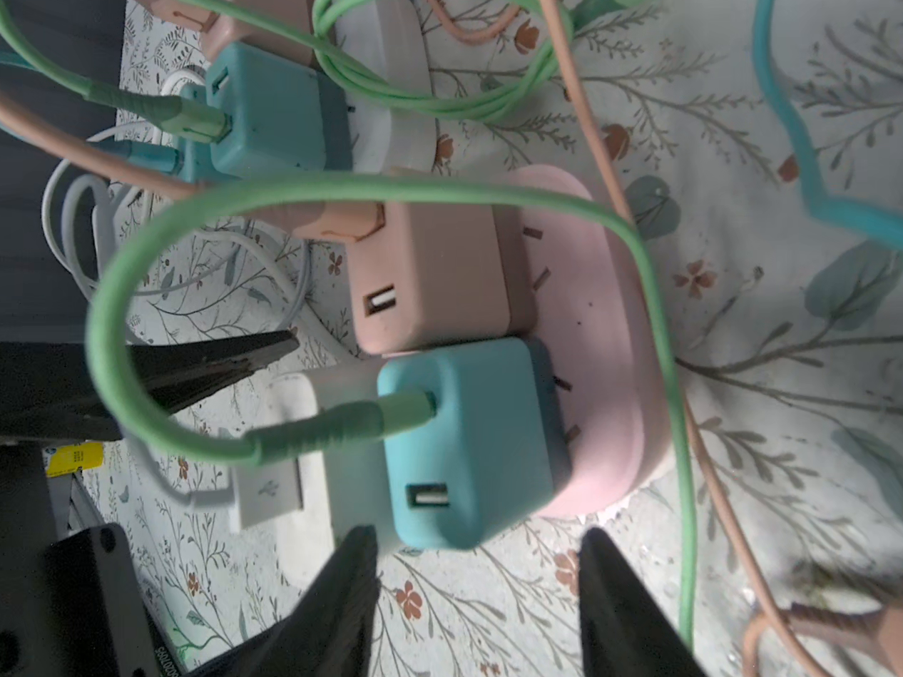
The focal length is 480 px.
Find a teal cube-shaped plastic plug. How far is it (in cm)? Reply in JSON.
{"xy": [481, 466], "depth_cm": 10.3}
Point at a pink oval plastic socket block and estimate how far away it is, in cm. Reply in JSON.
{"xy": [595, 321], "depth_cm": 13.0}
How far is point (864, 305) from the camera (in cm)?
11.9
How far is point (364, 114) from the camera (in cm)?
19.4
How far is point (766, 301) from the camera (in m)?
0.13
